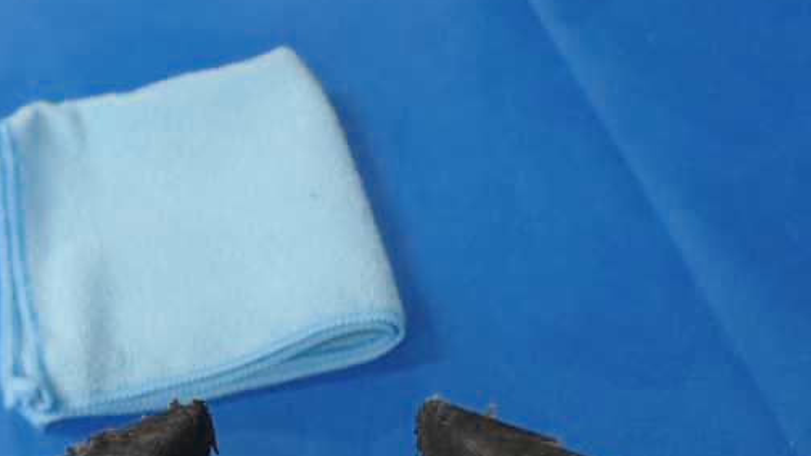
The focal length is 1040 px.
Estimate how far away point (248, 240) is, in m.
0.398
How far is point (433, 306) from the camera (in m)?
0.391
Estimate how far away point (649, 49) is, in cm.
45.4
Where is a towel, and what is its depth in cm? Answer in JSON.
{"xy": [190, 244], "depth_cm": 40.1}
